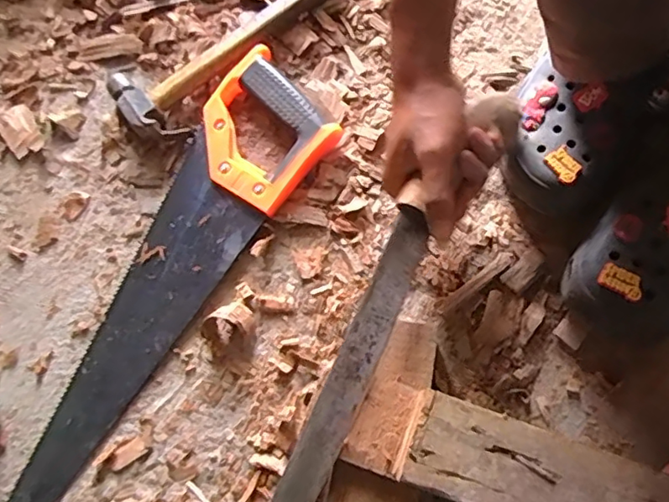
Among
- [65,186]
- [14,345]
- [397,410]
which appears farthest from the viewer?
[65,186]

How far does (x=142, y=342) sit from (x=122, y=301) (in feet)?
0.132

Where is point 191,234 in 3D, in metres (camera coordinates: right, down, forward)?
(-0.119, -0.014, 0.498)

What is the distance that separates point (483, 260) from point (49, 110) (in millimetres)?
425

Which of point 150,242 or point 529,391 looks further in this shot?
point 150,242

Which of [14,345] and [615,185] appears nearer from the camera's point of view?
[615,185]

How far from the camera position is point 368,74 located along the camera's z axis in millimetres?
543

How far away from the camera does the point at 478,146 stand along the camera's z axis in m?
0.413

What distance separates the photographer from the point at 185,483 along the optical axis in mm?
435

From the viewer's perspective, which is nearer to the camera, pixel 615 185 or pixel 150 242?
pixel 615 185

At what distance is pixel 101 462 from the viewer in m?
0.447

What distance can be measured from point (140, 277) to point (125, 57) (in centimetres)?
23.3

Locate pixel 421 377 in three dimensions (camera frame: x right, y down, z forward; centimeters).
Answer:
(6.3, 9.1, 40.4)

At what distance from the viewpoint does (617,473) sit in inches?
13.51

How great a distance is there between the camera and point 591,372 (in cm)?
42.5

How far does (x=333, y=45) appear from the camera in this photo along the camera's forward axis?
0.557 m

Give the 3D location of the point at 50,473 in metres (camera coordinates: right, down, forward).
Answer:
(-0.212, 0.169, 0.454)

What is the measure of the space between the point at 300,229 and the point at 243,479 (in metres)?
0.202

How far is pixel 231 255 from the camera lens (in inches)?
19.17

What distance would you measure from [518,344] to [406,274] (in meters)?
0.112

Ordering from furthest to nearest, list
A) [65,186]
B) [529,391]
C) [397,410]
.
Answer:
[65,186] > [529,391] > [397,410]

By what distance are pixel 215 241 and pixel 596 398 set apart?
331 mm

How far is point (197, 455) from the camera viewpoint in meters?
0.442
